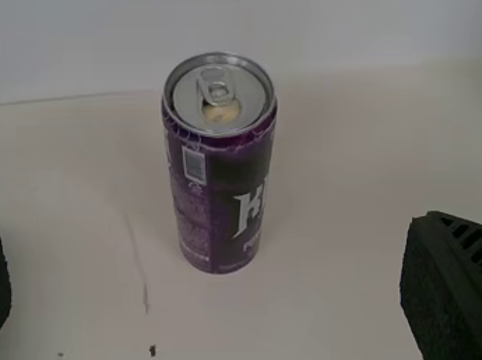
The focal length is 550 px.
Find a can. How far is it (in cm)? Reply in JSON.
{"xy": [220, 102], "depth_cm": 25.8}
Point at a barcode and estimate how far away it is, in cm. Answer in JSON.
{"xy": [194, 161], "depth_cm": 26.3}
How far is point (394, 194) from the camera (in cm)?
41.3
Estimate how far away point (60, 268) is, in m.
0.369
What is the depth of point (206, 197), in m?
0.289
